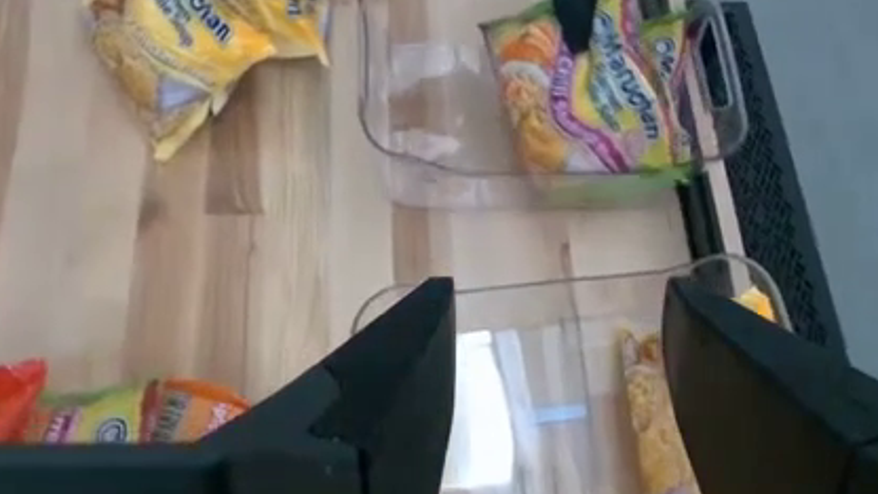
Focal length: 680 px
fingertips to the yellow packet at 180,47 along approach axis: 37.6 centimetres
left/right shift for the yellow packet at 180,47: left by 22.9 centimetres
